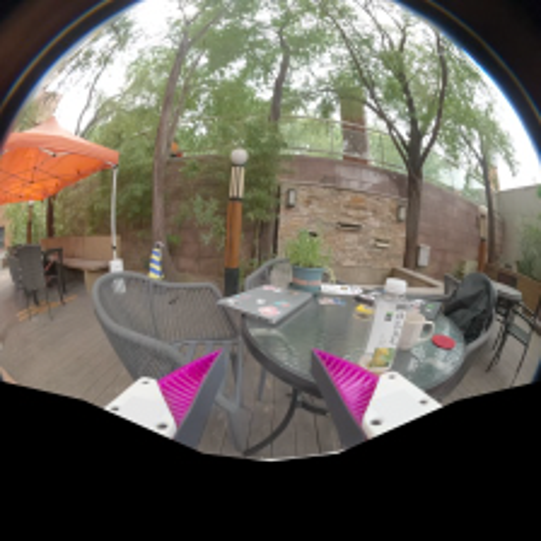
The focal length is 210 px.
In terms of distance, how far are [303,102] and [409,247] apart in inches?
124.74

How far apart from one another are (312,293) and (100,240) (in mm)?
3150

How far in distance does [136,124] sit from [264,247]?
120.83 inches

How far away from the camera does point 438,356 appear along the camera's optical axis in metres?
0.369

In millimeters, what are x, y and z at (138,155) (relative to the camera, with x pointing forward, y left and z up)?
(2346, 2007, 1714)

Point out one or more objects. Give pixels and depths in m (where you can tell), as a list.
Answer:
- stone wall (339, 218): 3.225 m
- wicker chair (165, 322)
- umbrella (49, 165)

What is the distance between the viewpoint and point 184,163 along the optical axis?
8.886 ft

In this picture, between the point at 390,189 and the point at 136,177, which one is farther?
the point at 390,189

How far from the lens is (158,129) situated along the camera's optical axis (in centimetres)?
222.3

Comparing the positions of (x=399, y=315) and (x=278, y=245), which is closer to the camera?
(x=399, y=315)

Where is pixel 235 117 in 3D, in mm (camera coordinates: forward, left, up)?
(2590, 561, 2347)

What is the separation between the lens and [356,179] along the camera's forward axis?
309.4cm

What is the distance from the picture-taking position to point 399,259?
3296 mm

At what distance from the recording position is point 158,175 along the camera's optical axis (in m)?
2.493

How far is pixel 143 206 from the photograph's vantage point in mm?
2702

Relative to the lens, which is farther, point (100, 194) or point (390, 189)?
point (390, 189)

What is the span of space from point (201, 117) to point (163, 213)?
1685 mm

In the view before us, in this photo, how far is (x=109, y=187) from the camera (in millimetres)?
2413
